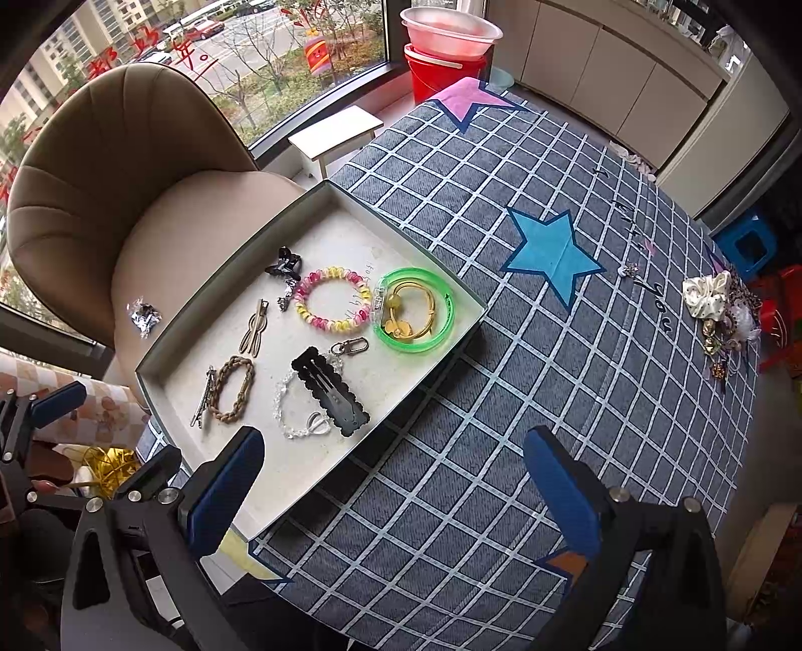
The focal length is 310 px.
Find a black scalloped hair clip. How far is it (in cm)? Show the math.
Position in the image: (316, 371)
Edge pixels: (302, 353), (358, 428)
Size in pixels = √((358 − 302)² + (428 − 353)²) = 94 px
Real size ≈ 8.0 cm
Depth = focal length × real size ÷ size in pixels = 310 × 8.0 ÷ 94 = 26.4 cm
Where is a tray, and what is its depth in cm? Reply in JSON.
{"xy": [330, 227], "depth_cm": 30.6}
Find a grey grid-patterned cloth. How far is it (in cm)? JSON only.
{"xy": [419, 543], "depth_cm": 23.3}
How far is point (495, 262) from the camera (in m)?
0.297
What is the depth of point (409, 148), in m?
0.340
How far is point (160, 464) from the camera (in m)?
0.116
